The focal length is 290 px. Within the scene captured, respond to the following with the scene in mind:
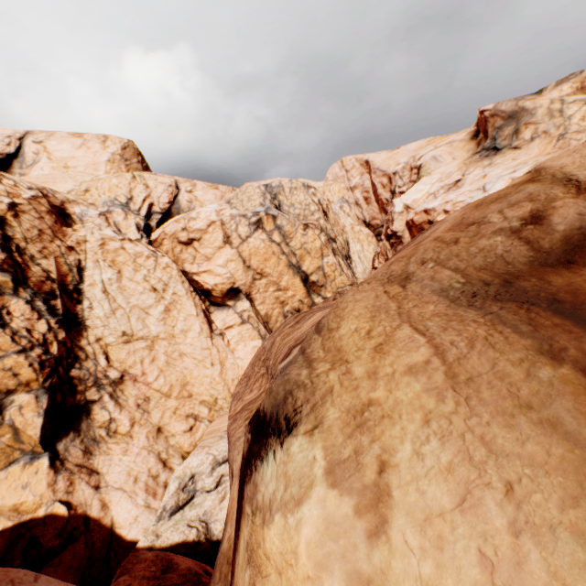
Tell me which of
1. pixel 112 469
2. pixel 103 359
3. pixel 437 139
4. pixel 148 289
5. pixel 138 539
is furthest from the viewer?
pixel 437 139

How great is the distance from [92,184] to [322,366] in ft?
110

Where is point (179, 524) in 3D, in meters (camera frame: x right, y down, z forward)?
(-5.90, 11.97, 15.16)

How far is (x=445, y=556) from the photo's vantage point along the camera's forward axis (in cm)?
142

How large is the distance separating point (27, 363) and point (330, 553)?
20.2 meters

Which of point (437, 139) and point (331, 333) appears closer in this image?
point (331, 333)

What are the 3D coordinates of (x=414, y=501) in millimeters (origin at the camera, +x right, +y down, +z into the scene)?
(678, 1164, 1637)

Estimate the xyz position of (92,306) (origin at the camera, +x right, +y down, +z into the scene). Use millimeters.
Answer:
(-14158, 935, 20641)

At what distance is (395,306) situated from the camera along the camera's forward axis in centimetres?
346

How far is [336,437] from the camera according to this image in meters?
2.09

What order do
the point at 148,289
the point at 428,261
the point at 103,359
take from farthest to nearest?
the point at 148,289 → the point at 103,359 → the point at 428,261

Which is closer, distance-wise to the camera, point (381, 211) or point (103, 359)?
point (103, 359)

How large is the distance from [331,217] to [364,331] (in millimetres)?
36862

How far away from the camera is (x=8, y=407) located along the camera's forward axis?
15094 mm

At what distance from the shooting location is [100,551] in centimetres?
1378

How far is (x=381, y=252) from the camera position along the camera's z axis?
35594 millimetres

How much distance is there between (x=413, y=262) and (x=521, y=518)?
3512mm

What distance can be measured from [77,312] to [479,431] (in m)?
24.1

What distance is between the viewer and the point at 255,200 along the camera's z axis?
104 feet

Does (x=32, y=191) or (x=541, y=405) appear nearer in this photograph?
(x=541, y=405)

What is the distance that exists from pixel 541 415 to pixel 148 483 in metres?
20.9

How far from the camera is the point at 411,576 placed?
1.43 meters

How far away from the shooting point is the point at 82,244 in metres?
21.9
